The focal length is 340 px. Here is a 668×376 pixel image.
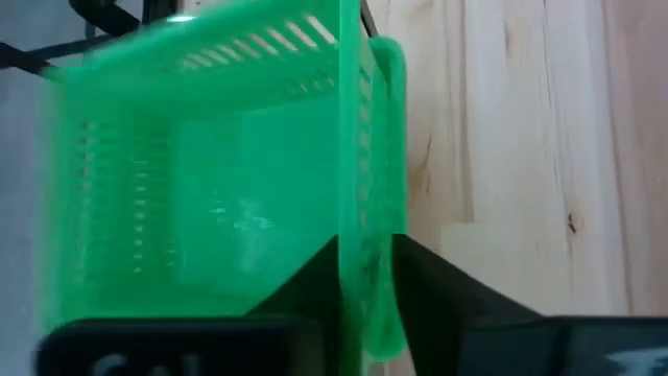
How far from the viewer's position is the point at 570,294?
18.8 centimetres

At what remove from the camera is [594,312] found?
183 millimetres

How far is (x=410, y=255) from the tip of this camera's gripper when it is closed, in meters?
0.024

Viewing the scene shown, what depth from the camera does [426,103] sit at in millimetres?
228

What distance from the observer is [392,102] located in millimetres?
128

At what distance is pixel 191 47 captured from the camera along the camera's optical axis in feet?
0.496

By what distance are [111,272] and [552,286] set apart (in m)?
0.245

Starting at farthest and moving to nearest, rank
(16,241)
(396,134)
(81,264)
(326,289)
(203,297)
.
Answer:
1. (16,241)
2. (203,297)
3. (81,264)
4. (396,134)
5. (326,289)

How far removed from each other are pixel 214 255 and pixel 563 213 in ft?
0.674

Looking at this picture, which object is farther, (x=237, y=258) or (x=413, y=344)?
(x=237, y=258)

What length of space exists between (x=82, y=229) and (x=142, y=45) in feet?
0.321

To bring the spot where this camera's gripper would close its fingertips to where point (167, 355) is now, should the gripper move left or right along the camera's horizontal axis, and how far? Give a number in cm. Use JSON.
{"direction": "left", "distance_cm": 2.8}

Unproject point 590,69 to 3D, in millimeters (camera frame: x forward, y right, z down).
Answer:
(197, 150, -72)

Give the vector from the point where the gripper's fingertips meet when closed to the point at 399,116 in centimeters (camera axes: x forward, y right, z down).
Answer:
(1.8, 1.3, -4.7)

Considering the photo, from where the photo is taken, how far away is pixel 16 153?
1.479 m

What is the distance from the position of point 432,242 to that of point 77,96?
8.49 inches

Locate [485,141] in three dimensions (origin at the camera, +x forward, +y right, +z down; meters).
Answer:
(0.212, 0.094, -0.031)

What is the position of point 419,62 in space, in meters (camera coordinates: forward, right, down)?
(0.233, 0.057, -0.089)

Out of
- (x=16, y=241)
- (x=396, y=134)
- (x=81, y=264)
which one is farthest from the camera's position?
(x=16, y=241)

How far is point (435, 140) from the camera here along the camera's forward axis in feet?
0.731

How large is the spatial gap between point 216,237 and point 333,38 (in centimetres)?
13.1

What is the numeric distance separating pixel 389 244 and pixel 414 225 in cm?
10.8

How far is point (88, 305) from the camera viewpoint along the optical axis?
0.170m

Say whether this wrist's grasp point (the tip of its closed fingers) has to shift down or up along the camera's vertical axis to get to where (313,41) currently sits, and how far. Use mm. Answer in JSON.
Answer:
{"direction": "up", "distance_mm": 82}

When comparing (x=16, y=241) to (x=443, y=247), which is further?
(x=16, y=241)

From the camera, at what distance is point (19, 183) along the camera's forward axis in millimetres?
1449

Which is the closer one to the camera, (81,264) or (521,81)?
(81,264)
